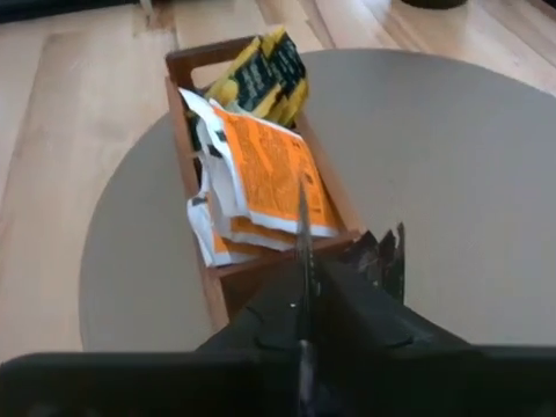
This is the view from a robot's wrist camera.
Input: Depth of pixel (x=290, y=287) from the viewer? Answer in centimetres. Digits only.
Output: 8.3
Input: How far does pixel (x=532, y=78) sit from pixel (x=269, y=249)? Answer in centimetres. Digits only.
Output: 29.7
Input: Say whether pixel (x=74, y=214) is located less than 48 cm from the camera that shot this.
Output: yes
Input: From this vantage point, how far off is pixel (x=532, y=78)? Answer in centimetres. Digits only.
Output: 31.9
